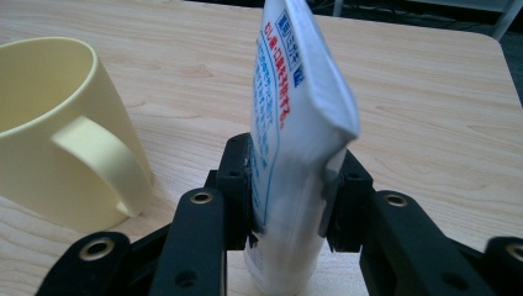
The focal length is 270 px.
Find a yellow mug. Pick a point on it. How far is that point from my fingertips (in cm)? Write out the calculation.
Where the fingertips would meet: at (282, 163), depth ≈ 11.2 cm
Yellow mug: at (75, 169), depth ≈ 13.1 cm
Ahead = object depth - fingertip depth = 13.1 - 11.2 = 1.9 cm
Right of the fingertips ≈ -10.0 cm
Down from the fingertips ≈ 0.4 cm
Total distance = sqrt(ahead^2 + right^2 + down^2) = sqrt(1.9^2 + (-10.0)^2 + 0.4^2) = 10.2 cm
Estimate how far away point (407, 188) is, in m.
0.193
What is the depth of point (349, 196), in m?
0.077
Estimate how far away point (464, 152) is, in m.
0.211
